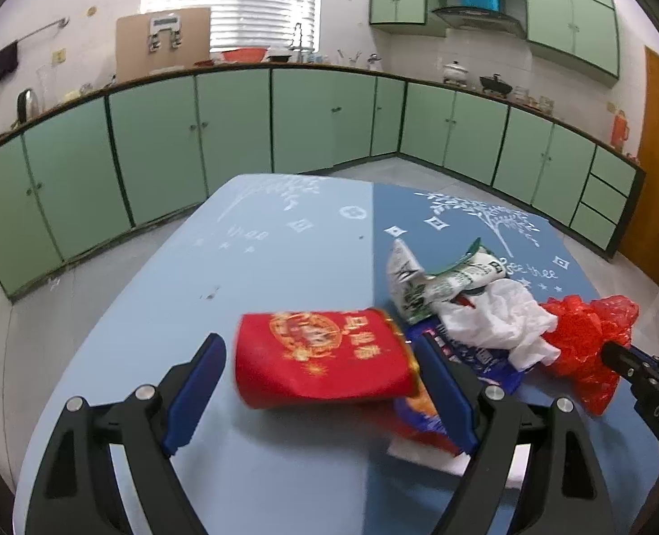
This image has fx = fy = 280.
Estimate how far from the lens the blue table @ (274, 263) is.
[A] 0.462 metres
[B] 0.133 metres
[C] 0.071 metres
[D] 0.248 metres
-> D
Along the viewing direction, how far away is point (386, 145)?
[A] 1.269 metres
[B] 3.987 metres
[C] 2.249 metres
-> C
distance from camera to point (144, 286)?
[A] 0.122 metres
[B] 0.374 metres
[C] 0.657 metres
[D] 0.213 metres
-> D
